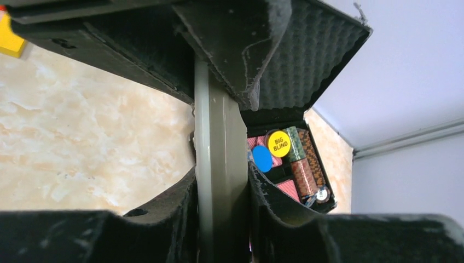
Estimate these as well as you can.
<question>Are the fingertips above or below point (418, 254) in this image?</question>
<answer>Above</answer>
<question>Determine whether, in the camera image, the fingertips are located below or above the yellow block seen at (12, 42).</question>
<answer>Below</answer>
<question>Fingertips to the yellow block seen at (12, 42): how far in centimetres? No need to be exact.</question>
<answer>About 30 centimetres</answer>
